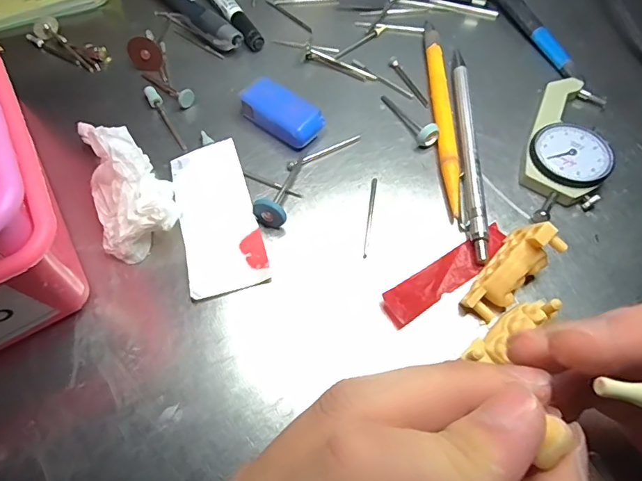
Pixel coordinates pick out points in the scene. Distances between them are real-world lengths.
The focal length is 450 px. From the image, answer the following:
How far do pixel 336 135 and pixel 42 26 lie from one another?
0.653 ft

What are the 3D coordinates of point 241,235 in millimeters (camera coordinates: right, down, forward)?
(-38, -2, 208)

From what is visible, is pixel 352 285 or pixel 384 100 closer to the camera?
pixel 352 285

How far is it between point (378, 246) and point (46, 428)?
0.522 ft

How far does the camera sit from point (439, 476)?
0.087 meters

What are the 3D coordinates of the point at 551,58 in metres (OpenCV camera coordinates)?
(0.134, -0.107, 0.274)

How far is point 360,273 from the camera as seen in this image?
208 mm

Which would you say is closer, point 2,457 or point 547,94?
point 2,457

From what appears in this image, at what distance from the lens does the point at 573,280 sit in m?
0.209

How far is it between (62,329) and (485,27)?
11.77 inches

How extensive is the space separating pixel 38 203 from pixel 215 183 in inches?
3.45

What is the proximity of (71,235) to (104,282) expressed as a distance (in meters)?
0.031

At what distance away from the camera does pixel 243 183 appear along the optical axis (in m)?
0.220

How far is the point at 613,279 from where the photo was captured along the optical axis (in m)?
0.210

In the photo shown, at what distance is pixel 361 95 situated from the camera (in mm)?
259

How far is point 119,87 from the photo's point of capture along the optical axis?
0.260m

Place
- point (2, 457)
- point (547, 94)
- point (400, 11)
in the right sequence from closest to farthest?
point (2, 457)
point (547, 94)
point (400, 11)

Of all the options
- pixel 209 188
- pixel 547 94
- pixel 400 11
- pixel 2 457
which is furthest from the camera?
pixel 400 11

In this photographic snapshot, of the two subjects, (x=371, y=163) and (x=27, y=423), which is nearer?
(x=27, y=423)

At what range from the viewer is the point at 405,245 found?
217mm

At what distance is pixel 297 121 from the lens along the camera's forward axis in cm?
22.9

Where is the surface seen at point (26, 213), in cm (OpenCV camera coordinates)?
(-9.6, -0.9, 14.0)

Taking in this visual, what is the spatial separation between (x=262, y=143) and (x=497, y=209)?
125mm
